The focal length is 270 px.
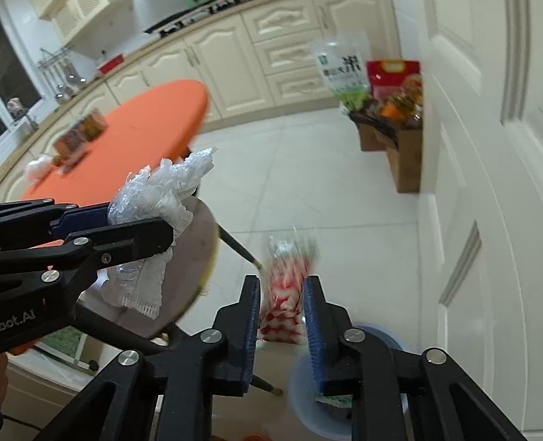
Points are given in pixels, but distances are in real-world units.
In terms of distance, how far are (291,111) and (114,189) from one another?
5.260 feet

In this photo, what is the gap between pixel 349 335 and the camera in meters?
0.08

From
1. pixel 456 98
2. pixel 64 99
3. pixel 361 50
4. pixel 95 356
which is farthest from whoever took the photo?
pixel 64 99

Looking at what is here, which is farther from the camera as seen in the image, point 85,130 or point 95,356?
point 95,356

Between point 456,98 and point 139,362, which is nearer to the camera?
point 139,362

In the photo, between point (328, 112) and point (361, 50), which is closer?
point (361, 50)

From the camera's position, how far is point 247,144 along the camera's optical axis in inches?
62.60

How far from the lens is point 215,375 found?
0.07 meters

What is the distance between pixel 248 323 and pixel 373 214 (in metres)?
0.97

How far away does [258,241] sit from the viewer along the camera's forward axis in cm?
107.9

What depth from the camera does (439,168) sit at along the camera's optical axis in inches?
19.94

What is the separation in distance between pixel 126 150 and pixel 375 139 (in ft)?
3.66

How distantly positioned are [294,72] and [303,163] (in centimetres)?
61.3

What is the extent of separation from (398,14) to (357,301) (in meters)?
1.31

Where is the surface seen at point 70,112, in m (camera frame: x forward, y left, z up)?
(1.430, 1.462, 0.767)

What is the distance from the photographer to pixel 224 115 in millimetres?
1787

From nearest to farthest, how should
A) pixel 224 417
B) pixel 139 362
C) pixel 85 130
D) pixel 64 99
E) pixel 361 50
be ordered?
1. pixel 139 362
2. pixel 85 130
3. pixel 224 417
4. pixel 361 50
5. pixel 64 99

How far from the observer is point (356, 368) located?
0.07 m

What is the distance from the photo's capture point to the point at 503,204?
7.61 inches

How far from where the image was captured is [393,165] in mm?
994

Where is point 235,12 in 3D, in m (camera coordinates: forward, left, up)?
(1.194, 0.216, 1.189)

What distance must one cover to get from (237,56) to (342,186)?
1.05 metres

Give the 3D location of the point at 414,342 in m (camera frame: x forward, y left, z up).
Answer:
(0.638, -0.406, -0.351)
